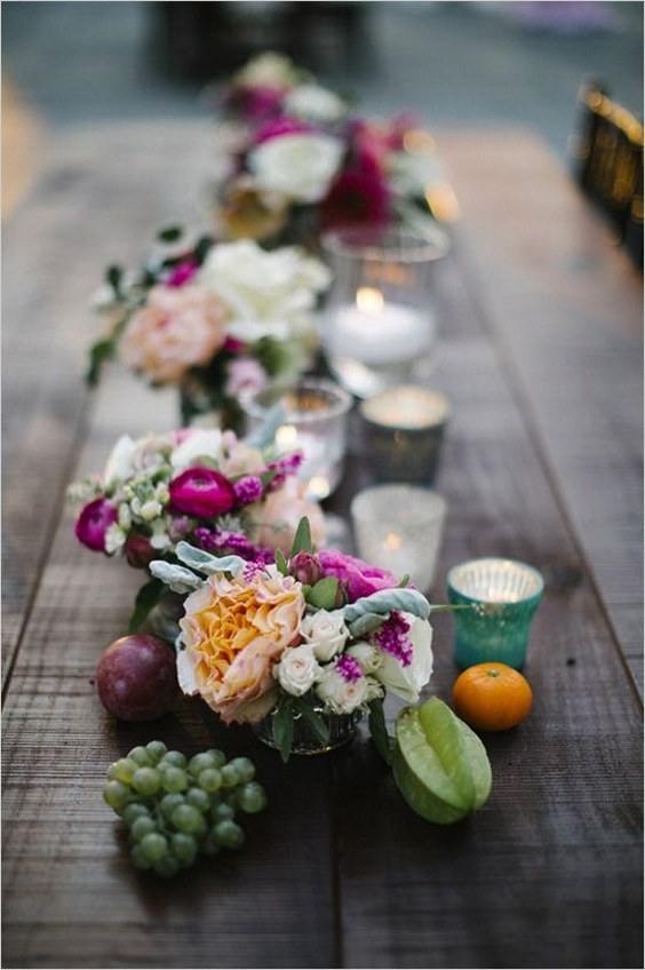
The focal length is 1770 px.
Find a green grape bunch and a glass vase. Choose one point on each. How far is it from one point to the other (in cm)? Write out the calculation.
Green grape bunch: pixel (181, 804), depth ≈ 105.2 cm
Glass vase: pixel (308, 732), depth ≈ 112.5 cm
Offset across the image ≈ 8.2 cm
Depth offset = 112.5 − 105.2 = 7.3 cm
Total distance = √(offset across the image² + depth offset²) = √(8.2² + 7.3²) = 11.0 cm
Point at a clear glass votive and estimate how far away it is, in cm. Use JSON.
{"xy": [380, 305], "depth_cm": 170.8}
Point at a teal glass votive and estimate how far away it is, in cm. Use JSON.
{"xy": [493, 610], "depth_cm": 121.2}
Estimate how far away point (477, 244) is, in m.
2.182
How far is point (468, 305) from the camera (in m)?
1.947
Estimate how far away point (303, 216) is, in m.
1.954
